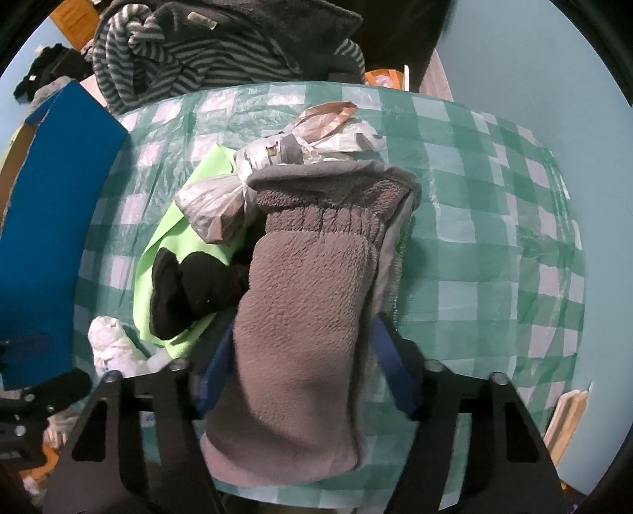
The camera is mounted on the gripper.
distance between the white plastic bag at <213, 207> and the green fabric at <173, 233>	7 cm
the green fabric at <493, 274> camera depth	15 cm
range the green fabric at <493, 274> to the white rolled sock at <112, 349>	30 cm
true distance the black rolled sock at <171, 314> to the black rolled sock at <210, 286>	3 cm
